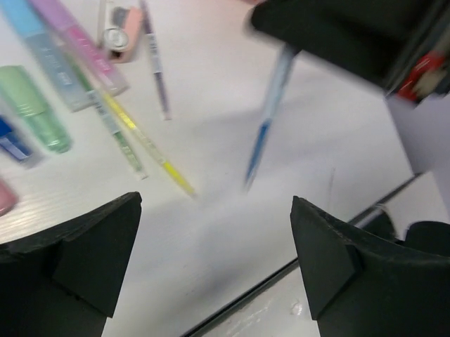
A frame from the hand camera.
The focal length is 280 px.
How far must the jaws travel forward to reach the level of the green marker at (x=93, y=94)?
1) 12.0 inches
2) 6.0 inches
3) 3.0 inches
2
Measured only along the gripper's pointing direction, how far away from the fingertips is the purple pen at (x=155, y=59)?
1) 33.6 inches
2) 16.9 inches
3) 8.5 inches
3
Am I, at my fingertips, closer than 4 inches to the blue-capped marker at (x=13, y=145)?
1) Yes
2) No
2
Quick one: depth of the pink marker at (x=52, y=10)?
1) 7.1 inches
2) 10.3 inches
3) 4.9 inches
2
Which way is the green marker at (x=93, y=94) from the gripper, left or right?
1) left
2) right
1
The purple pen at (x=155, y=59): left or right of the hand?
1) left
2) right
1
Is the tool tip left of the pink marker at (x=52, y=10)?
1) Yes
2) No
2
